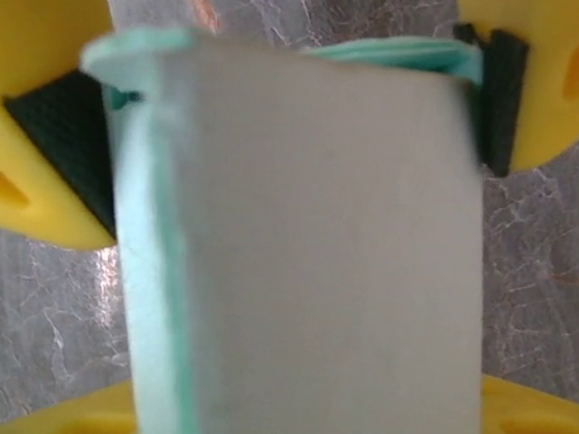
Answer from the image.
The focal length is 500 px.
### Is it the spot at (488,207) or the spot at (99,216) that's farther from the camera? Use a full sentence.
Of the spot at (488,207) and the spot at (99,216), the more distant from the viewpoint is the spot at (488,207).

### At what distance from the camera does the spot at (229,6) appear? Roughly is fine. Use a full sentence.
From the viewpoint of this photo, the spot at (229,6) is 15cm away.

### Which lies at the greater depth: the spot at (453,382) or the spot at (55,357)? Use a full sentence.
Depth comparison of the spot at (453,382) and the spot at (55,357): the farther is the spot at (55,357).

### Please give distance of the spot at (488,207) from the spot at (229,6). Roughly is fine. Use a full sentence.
Taking depth into account, the spot at (488,207) and the spot at (229,6) are 10cm apart.

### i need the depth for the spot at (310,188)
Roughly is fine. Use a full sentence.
The spot at (310,188) sits 5cm from the camera.

